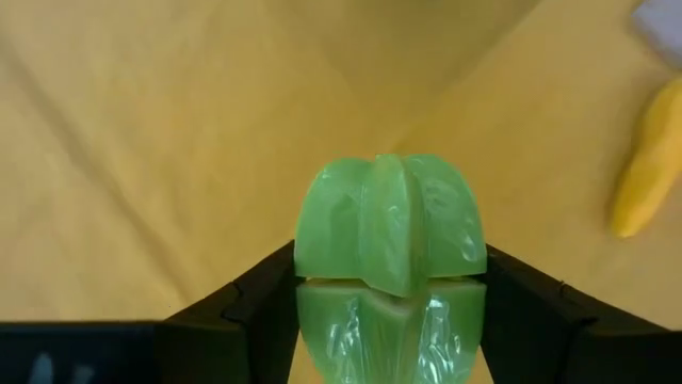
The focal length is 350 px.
Reply with right or left: which side of the pale green ribbed fruit located at x=389, y=251 is the corn cob located at x=647, y=165 on in the image?
right
Does the corn cob located at x=647, y=165 lie closer to the camera than the pale green ribbed fruit located at x=389, y=251, or farther from it?
farther
up or down in the image to move the gripper away from the corn cob located at x=647, y=165?
down
To get the pale green ribbed fruit located at x=389, y=251 to the corn cob located at x=647, y=165, which way does it have to go in the frame: down or up?
up
